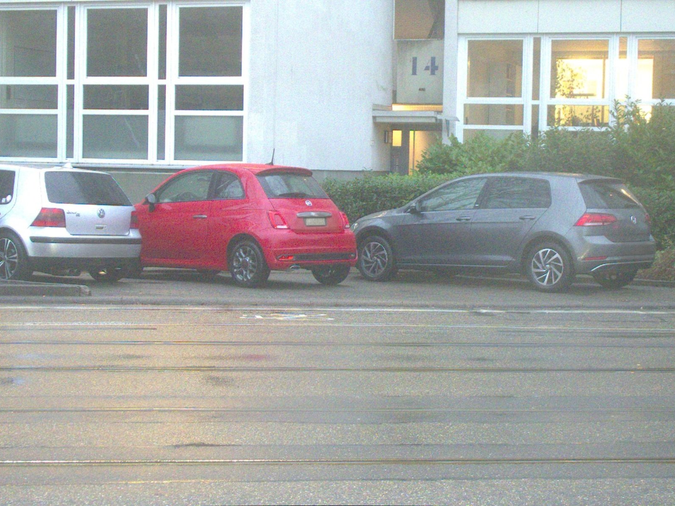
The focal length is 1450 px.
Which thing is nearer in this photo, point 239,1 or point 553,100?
point 239,1

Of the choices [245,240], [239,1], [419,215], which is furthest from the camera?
[239,1]

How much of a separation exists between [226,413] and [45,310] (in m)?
6.38

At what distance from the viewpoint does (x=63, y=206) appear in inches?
646

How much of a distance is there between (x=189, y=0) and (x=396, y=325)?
43.2ft

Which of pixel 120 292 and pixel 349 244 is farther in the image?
pixel 349 244

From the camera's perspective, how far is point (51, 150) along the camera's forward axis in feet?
87.4

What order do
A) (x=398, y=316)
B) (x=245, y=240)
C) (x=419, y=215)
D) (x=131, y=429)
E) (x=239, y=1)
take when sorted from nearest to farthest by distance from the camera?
(x=131, y=429) → (x=398, y=316) → (x=245, y=240) → (x=419, y=215) → (x=239, y=1)

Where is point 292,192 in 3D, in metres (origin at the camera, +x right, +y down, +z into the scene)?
(-0.54, -0.73, 17.40)

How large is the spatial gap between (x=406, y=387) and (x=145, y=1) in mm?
17425

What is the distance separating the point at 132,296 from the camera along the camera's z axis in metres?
15.9

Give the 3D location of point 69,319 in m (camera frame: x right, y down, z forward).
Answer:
(-2.56, 0.63, 13.77)

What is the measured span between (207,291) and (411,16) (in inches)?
799

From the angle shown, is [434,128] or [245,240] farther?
[434,128]

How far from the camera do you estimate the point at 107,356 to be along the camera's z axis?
35.2ft

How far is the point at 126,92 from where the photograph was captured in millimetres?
31361

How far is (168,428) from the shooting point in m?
8.01

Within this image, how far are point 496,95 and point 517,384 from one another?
2147cm

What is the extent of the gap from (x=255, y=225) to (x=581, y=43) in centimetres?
1486

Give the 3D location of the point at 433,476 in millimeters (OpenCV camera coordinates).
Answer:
(462, 1069, 6959)

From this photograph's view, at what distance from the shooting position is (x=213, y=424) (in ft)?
26.9

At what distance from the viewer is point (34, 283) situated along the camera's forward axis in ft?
52.3

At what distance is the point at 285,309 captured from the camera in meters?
15.1
